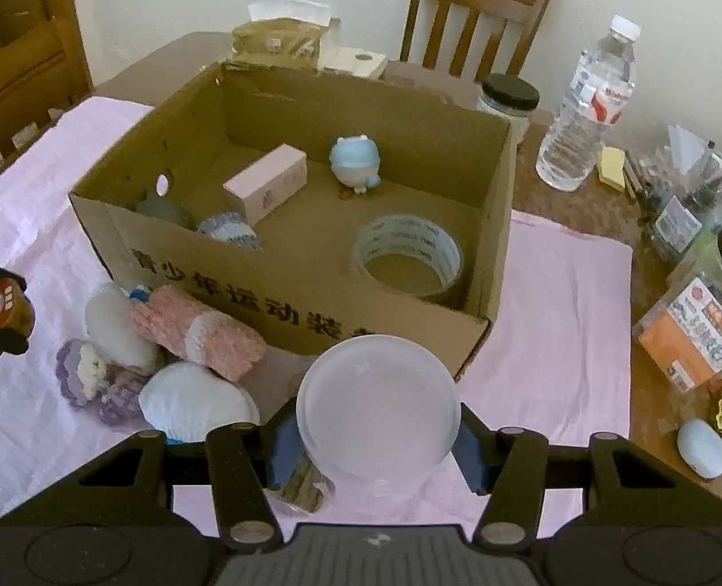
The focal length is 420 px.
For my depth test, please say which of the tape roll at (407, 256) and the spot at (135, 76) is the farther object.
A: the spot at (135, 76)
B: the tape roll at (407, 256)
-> A: the spot at (135, 76)
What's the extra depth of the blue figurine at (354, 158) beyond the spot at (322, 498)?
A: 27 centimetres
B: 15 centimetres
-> B: 15 centimetres
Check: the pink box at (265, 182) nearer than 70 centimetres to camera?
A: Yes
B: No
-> A: Yes
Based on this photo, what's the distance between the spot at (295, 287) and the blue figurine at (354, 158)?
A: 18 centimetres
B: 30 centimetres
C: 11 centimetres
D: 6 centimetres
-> A: 18 centimetres
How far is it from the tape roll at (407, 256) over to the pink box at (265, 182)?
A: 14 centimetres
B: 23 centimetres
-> A: 14 centimetres
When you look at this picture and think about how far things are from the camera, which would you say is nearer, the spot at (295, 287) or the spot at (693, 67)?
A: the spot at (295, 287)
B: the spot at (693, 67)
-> A: the spot at (295, 287)
